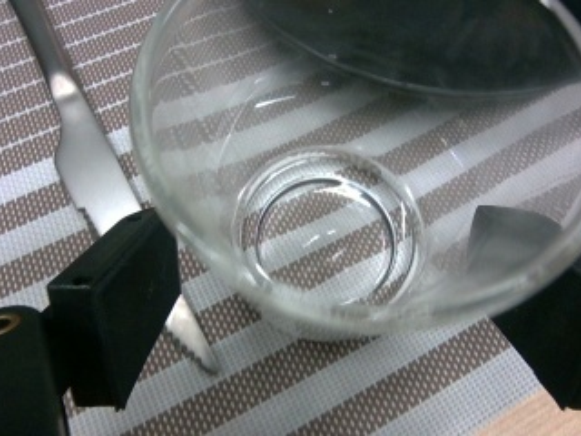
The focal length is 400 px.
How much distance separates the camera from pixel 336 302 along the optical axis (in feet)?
0.433

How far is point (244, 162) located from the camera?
0.487 feet

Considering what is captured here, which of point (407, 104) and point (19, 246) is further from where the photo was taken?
point (407, 104)

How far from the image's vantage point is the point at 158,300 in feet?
0.276

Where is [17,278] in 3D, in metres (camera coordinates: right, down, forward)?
(-0.093, 0.021, 0.133)

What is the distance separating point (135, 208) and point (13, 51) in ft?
0.314

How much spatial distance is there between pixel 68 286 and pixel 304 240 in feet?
0.281

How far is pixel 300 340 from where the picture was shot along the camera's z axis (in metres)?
0.127

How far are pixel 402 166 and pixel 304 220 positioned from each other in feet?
0.142

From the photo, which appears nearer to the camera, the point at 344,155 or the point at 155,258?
the point at 155,258

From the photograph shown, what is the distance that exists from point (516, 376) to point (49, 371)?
0.130 meters

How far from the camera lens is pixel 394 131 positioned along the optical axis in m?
0.154

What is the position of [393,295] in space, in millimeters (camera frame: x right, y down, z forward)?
(34, 26, 132)

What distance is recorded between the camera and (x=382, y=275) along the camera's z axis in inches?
5.30

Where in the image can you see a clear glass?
(373, 155)

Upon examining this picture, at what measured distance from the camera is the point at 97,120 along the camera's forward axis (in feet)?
0.503

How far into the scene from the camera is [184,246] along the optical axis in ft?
0.453

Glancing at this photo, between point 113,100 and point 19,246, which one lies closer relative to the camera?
point 19,246
